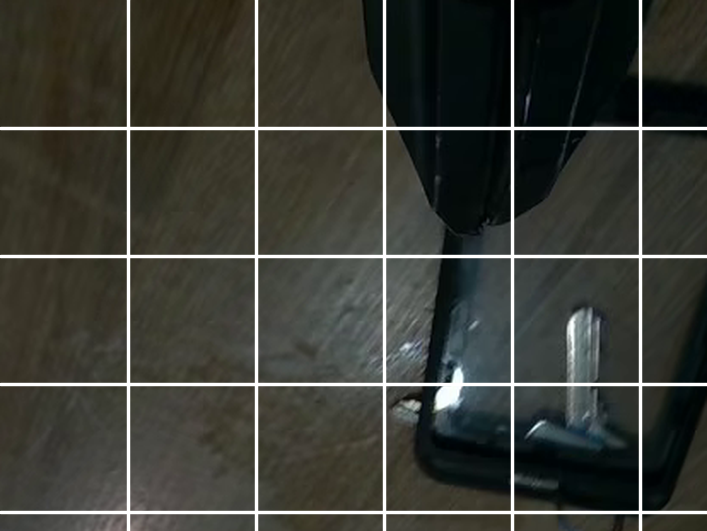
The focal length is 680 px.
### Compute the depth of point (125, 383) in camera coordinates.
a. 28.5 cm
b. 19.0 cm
b

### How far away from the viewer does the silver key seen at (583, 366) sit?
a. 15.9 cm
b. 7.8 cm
a

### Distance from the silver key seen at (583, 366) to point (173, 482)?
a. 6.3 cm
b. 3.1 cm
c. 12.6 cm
c

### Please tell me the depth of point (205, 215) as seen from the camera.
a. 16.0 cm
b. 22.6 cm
a

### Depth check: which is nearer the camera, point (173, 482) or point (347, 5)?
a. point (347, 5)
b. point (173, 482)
a

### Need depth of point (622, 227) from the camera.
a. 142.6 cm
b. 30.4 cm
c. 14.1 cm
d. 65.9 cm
c

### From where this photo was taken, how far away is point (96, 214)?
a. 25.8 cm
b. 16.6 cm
b

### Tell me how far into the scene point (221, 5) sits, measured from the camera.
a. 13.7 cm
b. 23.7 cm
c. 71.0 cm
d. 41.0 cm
a

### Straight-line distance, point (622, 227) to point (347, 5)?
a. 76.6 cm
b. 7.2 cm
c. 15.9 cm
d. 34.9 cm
b

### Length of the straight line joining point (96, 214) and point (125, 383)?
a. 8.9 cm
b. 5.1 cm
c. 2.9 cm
b

